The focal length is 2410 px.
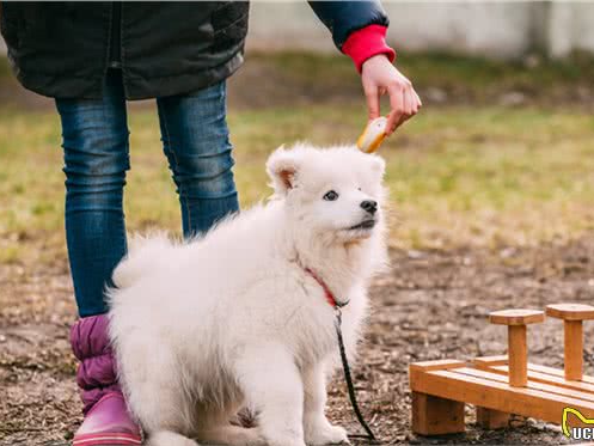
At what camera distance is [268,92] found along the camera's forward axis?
28.6 m

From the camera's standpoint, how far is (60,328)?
9.95 metres

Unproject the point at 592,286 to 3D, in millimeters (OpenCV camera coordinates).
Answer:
(1413, 303, 11549)

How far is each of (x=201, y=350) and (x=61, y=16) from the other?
0.98m

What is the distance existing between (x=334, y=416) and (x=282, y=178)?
1396 millimetres

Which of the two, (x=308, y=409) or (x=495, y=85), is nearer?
(x=308, y=409)

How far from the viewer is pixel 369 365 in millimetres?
8819

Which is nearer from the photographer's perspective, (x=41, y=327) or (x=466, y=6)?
(x=41, y=327)

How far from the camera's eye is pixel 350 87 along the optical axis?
29169 millimetres

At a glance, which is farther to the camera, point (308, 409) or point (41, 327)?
point (41, 327)

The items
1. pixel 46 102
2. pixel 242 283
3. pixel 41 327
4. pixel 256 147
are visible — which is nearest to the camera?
pixel 242 283

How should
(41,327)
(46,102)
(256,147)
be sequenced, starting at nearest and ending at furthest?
1. (41,327)
2. (256,147)
3. (46,102)

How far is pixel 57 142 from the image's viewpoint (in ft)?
71.8

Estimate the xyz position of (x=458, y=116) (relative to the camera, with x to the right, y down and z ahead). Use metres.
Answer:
(1.71, -1.13, 25.54)

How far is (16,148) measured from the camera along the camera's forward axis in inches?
830

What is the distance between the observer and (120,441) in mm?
6357

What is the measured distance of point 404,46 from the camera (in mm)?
32150

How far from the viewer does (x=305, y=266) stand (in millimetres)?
6312

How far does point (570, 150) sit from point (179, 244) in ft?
45.9

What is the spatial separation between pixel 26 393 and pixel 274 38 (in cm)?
2369

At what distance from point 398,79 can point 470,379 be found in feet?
3.35

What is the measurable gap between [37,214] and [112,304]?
8430 mm

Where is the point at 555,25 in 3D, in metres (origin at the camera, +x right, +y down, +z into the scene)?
(3.38, -2.58, 31.56)
